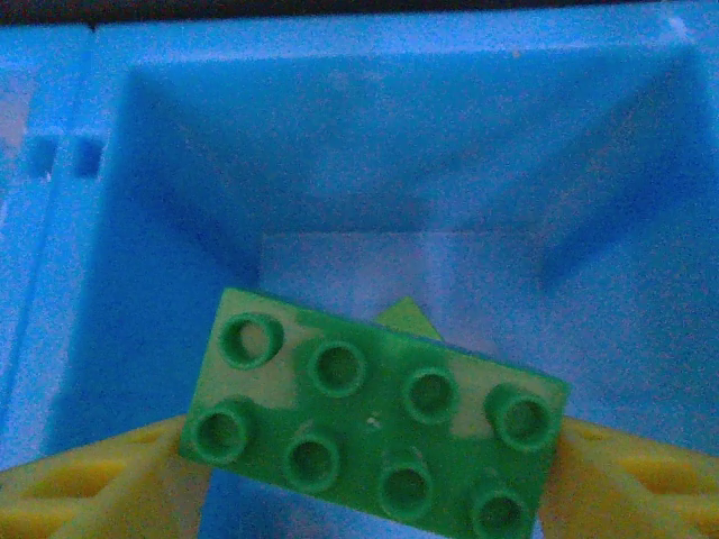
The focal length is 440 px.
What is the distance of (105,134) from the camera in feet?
0.326

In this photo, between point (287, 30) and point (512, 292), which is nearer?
point (287, 30)

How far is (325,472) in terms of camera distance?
0.072 meters

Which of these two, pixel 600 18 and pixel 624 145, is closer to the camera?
pixel 600 18

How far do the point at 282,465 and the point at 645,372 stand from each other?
3.86 inches

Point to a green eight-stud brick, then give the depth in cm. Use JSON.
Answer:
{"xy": [376, 432], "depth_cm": 7.4}

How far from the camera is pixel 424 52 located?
0.100 meters

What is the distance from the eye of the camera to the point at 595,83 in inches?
4.28

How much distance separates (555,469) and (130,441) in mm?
77

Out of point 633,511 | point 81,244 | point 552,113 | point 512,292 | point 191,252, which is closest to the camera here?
point 633,511

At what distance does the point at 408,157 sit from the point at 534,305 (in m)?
0.091

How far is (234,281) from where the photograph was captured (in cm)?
17.6

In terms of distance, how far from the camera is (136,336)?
0.369 feet

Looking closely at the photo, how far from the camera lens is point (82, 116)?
10.0cm

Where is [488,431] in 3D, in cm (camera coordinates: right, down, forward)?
(2.1, 2.6, 7.4)

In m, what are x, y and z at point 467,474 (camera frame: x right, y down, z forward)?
(0.018, 0.034, 0.073)

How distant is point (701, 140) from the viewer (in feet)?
0.306
